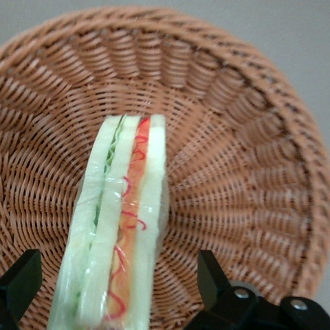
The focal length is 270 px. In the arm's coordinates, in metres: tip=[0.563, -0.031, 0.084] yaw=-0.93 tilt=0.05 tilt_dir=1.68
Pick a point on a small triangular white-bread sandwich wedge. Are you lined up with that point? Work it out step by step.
Small triangular white-bread sandwich wedge: at (119, 234)
Spot straight below the gripper: (121, 253)
Offset right in the picture ≈ 0.001 m
Offset up in the picture ≈ 0.020 m
Picture right, in the arm's axes = (cos(yaw), sin(yaw)) = (cos(-0.93), sin(-0.93)) = (0.598, -0.802)
Picture up, in the arm's axes = (-sin(yaw), cos(yaw)) = (0.802, 0.598)
Move = offset right × picture right + offset up × picture up = 0.001 × (0.598, -0.802) + 0.020 × (0.802, 0.598) = (0.017, 0.011) m
Target = tip + move = (0.563, -0.031) + (0.017, 0.011) = (0.580, -0.020) m
Length of the move = √(0.017² + 0.011²) = 0.02025 m
Lined up (within 0.02 m)? 0.02025 ≥ 0.02, so no
